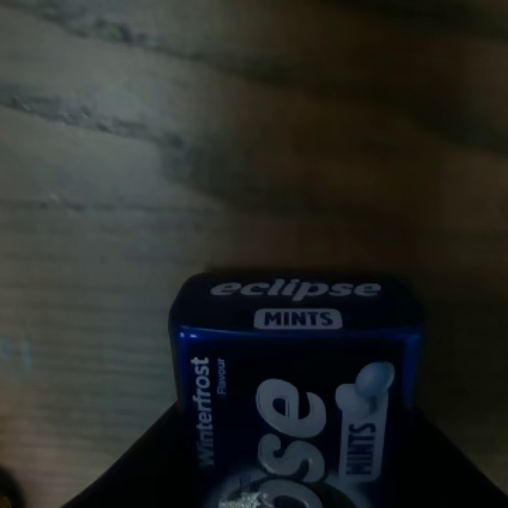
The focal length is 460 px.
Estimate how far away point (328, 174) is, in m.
0.086
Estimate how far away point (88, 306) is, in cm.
9.4
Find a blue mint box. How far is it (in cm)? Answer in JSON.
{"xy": [298, 340], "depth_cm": 7.1}
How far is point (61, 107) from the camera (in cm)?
8.2
